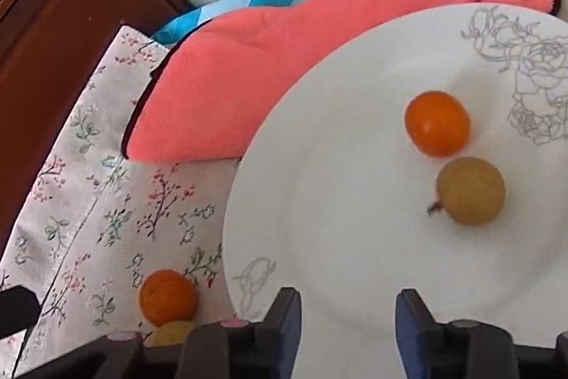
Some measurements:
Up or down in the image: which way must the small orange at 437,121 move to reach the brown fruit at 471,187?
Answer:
Down
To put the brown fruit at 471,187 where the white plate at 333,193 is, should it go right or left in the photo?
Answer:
Left
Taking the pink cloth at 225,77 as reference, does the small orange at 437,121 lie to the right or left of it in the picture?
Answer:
Right
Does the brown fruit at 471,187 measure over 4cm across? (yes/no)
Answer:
No
